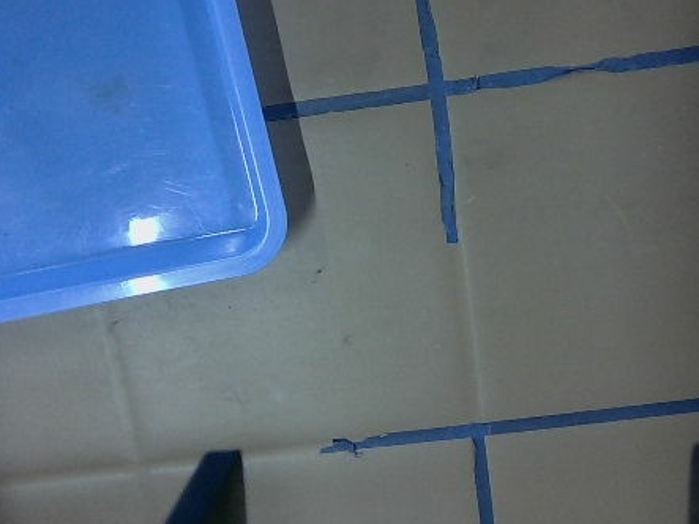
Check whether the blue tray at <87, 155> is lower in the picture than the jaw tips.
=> No.
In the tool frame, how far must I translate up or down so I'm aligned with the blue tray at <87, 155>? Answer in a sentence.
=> The gripper's vertical error to the blue tray at <87, 155>, expressed in its own frame, is 5.7 centimetres up.
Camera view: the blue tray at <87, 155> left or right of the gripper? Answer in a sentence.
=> To grasp the blue tray at <87, 155>, the jaws have to slide left.
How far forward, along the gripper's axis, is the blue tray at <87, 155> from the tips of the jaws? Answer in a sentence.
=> Ignoring sideways offset, the blue tray at <87, 155> is ahead of the fingertips along the gripper's pointing direction by 32.7 centimetres.
